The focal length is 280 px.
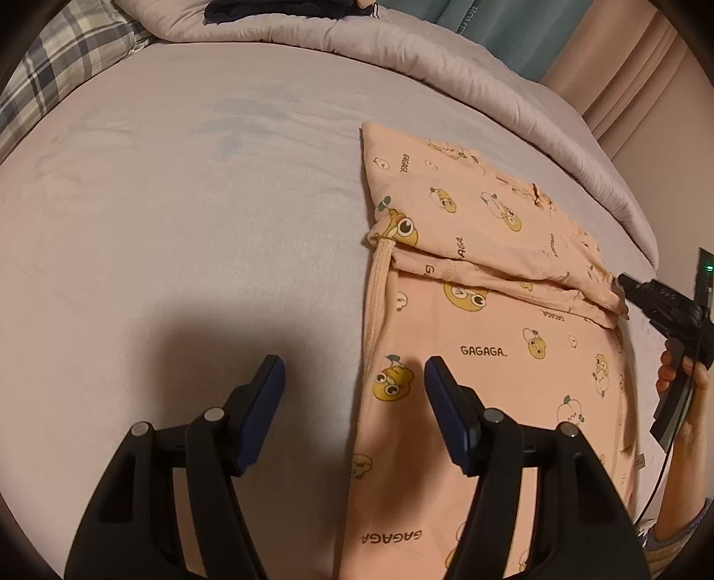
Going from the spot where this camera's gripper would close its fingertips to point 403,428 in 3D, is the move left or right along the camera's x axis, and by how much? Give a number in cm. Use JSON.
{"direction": "right", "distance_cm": 2.2}

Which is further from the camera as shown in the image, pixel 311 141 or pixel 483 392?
pixel 311 141

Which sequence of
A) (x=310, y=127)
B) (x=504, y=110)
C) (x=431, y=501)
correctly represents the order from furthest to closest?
(x=504, y=110) > (x=310, y=127) > (x=431, y=501)

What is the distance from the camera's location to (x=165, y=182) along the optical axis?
142 millimetres

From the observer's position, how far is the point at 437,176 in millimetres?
209

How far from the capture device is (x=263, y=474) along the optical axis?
0.312 ft

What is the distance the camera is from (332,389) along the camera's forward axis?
122 millimetres

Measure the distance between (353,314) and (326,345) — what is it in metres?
0.022

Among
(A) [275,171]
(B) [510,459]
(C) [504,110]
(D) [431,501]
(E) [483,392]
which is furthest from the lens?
(C) [504,110]

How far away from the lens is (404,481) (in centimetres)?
10.5

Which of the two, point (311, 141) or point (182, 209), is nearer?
point (182, 209)

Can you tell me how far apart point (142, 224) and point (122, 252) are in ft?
0.070

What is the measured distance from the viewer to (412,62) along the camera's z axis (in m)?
0.328

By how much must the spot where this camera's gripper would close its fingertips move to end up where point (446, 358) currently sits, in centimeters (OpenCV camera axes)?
(4.8, 0.0, 1.0)

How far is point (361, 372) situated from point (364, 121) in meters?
0.232

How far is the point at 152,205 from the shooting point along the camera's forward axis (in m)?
0.132

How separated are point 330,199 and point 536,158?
0.426 meters

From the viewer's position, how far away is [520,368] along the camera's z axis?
0.152m

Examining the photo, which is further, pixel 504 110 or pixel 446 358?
pixel 504 110

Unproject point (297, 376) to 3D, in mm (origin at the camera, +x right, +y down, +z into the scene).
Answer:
(-27, 38, 120)

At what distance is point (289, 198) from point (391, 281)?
0.083m

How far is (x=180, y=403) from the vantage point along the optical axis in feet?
0.320

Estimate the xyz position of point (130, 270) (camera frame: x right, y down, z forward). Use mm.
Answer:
(-124, -13, 114)

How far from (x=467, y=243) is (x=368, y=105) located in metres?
0.210

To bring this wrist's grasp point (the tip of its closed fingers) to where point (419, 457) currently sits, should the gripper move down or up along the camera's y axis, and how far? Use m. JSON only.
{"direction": "down", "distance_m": 0.042}

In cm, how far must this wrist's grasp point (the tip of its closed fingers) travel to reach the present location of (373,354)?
1.0

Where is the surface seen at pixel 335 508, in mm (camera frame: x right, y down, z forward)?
(-9, 96, 96)
